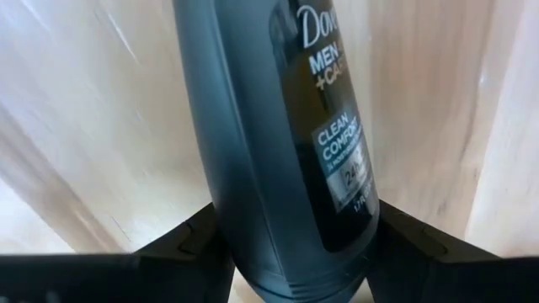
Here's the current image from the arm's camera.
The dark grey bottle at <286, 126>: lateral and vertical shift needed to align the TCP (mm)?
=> left 7, then up 41
